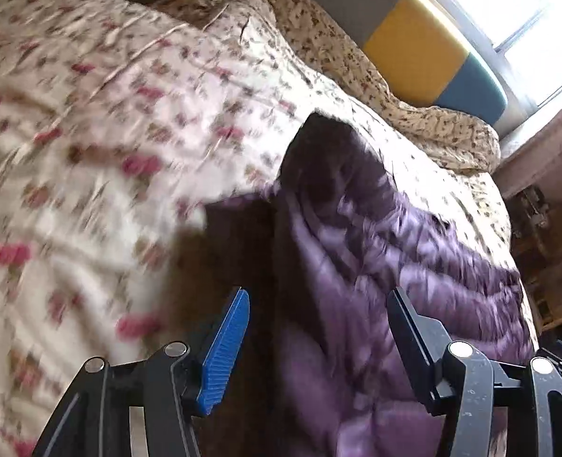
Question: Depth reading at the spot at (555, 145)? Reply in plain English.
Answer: Looking through the camera, the spot at (555, 145) is about 100.9 cm away.

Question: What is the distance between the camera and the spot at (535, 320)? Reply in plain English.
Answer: The estimated depth of the spot at (535, 320) from the camera is 116.0 cm.

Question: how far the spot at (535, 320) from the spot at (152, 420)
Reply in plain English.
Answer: Between the spot at (535, 320) and the spot at (152, 420), the distance is 193.1 cm.

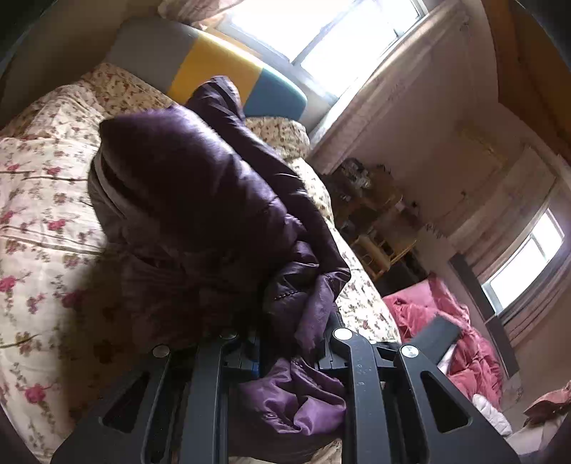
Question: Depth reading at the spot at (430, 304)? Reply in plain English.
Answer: Looking through the camera, the spot at (430, 304) is about 121.0 cm away.

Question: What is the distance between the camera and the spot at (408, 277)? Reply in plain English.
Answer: The estimated depth of the spot at (408, 277) from the camera is 207.1 cm.

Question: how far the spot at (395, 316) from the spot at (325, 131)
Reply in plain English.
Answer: Between the spot at (395, 316) and the spot at (325, 131), the distance is 118.7 cm.

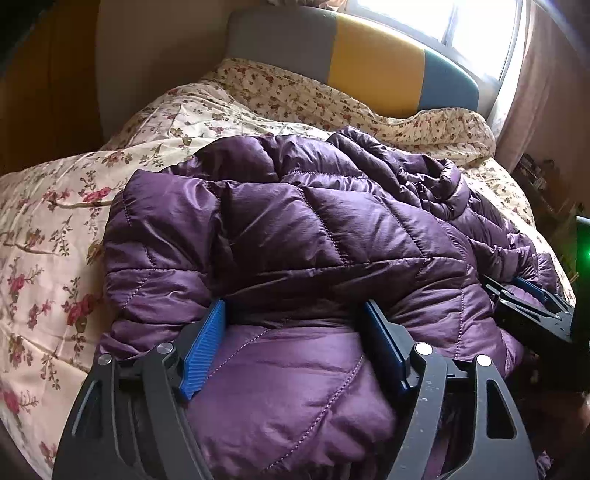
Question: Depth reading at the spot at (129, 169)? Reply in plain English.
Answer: Looking through the camera, the spot at (129, 169) is about 17.5 cm away.

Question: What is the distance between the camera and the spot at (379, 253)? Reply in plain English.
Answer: The estimated depth of the spot at (379, 253) from the camera is 11.2 cm.

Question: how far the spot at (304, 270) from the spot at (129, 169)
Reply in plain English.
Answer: Between the spot at (304, 270) and the spot at (129, 169), the distance is 20.4 cm.

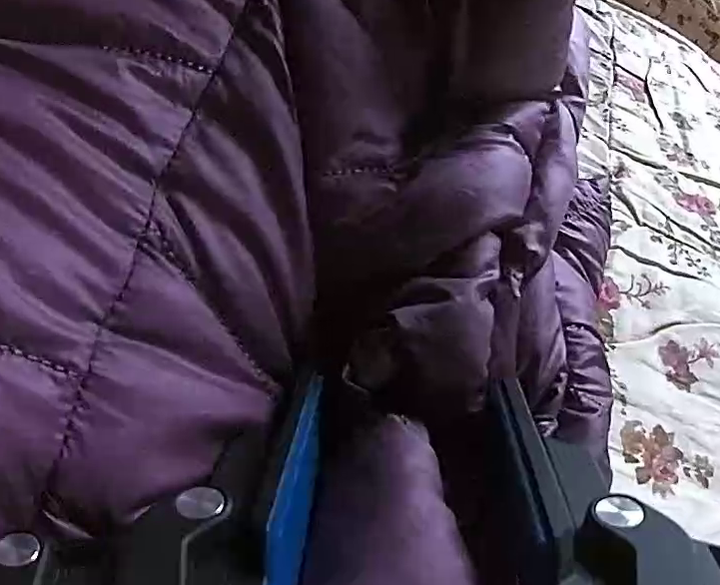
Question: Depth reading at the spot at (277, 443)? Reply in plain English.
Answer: Looking through the camera, the spot at (277, 443) is about 9.4 cm away.

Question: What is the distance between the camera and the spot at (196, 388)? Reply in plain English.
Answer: The estimated depth of the spot at (196, 388) from the camera is 10.1 cm.

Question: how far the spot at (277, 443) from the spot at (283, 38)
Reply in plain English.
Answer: Between the spot at (277, 443) and the spot at (283, 38), the distance is 8.0 cm.

